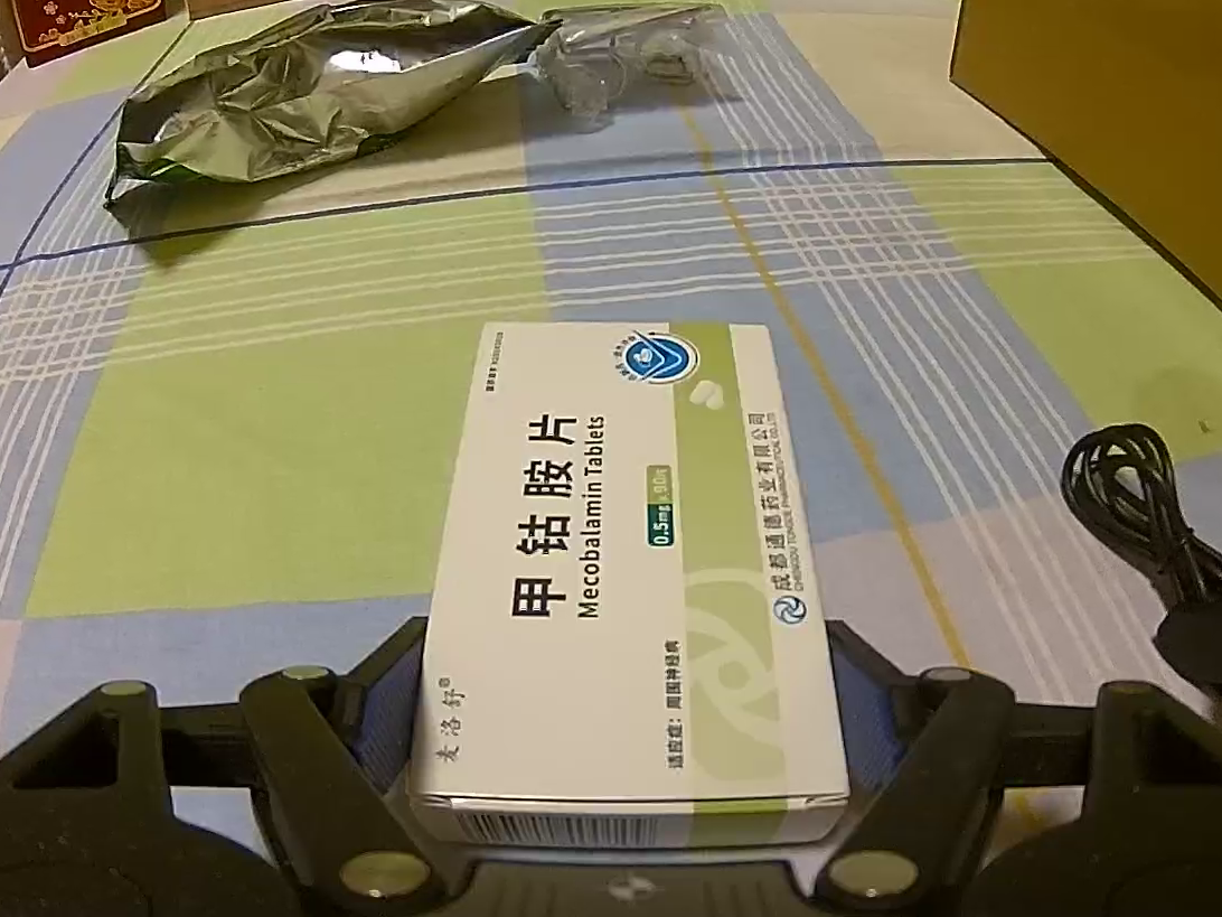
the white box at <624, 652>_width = 3in
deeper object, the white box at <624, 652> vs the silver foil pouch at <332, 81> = the silver foil pouch
